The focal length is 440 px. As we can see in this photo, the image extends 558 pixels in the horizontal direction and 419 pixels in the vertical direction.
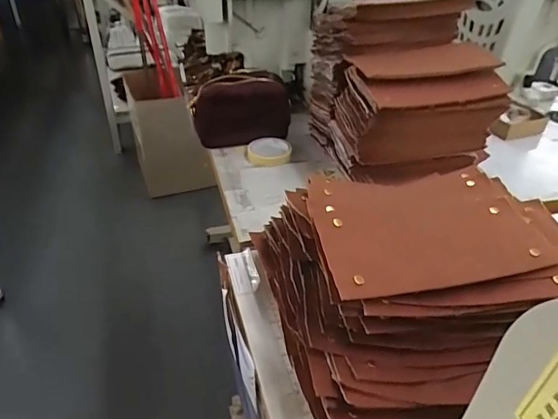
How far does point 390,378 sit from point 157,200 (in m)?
1.550

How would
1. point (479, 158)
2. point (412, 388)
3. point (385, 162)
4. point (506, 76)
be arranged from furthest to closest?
1. point (506, 76)
2. point (479, 158)
3. point (385, 162)
4. point (412, 388)

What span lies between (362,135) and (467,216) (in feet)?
0.761

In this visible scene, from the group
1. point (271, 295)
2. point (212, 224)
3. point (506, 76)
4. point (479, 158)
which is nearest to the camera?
point (271, 295)

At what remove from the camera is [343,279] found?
1.411ft

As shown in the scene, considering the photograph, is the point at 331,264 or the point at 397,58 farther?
the point at 397,58

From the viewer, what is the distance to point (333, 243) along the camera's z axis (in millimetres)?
463

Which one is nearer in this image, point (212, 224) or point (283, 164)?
point (283, 164)

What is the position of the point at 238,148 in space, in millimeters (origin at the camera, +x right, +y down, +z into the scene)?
(-83, -125, 904)

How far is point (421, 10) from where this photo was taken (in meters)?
0.776

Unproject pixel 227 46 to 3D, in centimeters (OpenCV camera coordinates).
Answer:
(-11.3, -35.5, 95.8)

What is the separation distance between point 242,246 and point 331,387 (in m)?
0.291

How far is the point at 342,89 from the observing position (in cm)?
76.8

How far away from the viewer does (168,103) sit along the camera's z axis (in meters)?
1.573

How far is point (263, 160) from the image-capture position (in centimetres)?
84.6

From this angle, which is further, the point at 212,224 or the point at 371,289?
the point at 212,224

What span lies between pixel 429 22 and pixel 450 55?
0.076 meters

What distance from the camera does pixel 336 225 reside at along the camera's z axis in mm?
479

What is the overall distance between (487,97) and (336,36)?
265 millimetres

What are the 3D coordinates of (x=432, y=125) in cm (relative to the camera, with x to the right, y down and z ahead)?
(24.4, -13.4, 70.1)

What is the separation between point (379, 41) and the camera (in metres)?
0.769

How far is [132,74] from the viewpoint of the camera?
177.9 centimetres

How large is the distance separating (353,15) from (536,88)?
0.678 metres
